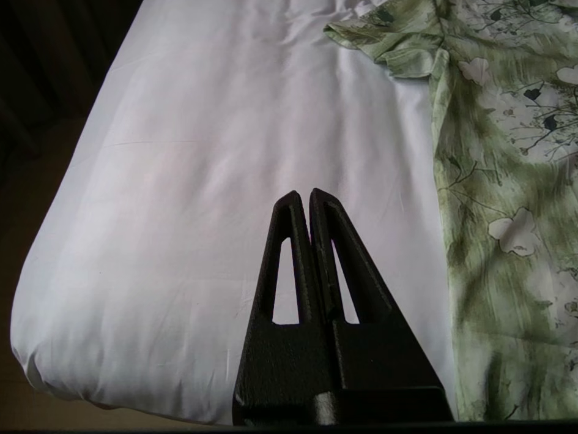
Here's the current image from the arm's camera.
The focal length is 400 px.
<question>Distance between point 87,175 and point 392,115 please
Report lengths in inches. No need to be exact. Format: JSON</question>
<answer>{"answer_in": 12}</answer>
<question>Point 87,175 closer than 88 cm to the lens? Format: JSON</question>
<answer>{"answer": true}</answer>
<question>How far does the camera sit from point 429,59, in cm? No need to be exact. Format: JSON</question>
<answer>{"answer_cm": 45}</answer>
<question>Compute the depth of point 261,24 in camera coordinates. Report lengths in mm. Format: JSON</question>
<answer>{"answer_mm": 537}</answer>
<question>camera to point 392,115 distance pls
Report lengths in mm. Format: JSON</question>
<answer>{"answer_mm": 436}</answer>
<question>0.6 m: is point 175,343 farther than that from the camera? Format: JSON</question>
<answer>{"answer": false}</answer>
